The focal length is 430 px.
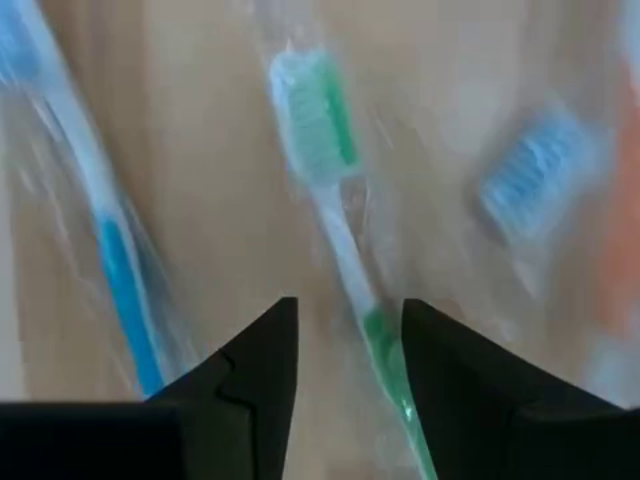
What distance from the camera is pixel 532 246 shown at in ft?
0.363

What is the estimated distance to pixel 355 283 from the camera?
0.114m

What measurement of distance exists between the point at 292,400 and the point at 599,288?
0.083 meters

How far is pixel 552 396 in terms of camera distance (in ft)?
0.197

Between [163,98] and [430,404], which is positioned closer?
[430,404]

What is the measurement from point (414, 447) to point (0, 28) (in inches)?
6.06

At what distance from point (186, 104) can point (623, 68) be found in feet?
0.343

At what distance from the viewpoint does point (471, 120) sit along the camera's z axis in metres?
0.105

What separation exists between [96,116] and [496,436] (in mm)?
111

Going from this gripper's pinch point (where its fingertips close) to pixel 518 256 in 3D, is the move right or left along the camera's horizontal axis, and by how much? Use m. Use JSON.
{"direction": "right", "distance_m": 0.043}

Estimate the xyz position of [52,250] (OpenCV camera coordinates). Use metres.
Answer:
(-0.072, 0.003, 0.114)

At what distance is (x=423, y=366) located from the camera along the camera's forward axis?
88mm

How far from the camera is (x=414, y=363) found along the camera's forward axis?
0.093 m

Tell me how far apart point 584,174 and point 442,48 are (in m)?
0.047

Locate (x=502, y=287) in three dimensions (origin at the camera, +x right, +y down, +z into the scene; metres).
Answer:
(0.047, 0.012, 0.113)

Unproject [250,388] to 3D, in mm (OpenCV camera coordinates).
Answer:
(-10, 22, 63)

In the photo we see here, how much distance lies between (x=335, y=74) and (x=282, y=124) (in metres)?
0.018

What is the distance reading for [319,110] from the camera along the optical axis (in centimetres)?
10.6

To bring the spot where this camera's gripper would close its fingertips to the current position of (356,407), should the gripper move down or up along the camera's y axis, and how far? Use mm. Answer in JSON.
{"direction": "down", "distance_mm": 28}

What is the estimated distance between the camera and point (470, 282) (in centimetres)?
11.3

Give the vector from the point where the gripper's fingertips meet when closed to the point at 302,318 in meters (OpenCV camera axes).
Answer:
(-0.013, 0.002, 0.006)

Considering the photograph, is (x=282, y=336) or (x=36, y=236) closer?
(x=282, y=336)

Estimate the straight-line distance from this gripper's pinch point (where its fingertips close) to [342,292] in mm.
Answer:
7

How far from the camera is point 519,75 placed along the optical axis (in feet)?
0.339

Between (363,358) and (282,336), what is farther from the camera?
(363,358)
